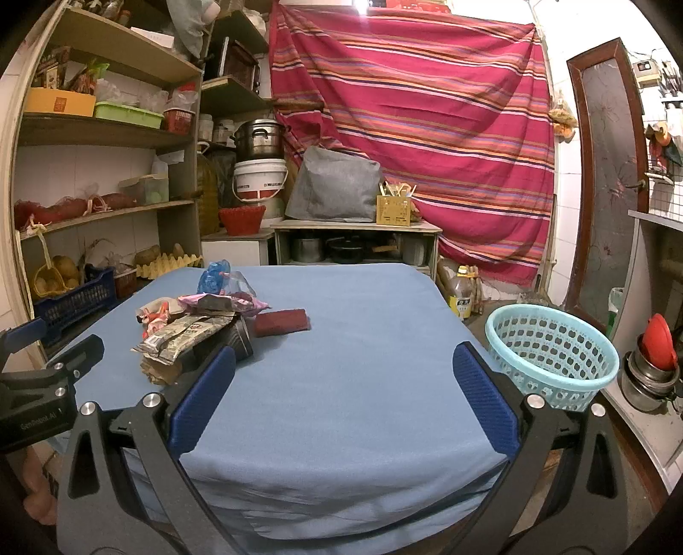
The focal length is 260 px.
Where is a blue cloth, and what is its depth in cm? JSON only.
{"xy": [342, 440], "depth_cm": 20.8}
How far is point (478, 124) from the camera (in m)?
1.25
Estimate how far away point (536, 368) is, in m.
0.23
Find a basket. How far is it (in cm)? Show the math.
Location: (243, 220)
Endpoints: (241, 206), (243, 235)
Apparent size = √((243 - 241)² + (235 - 206)²) = 29 px
True size ≈ 13.1 cm
Distance from the camera = focal length · true size / apparent size = 260 · 13.1 / 29 = 117.4 cm
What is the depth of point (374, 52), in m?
1.16
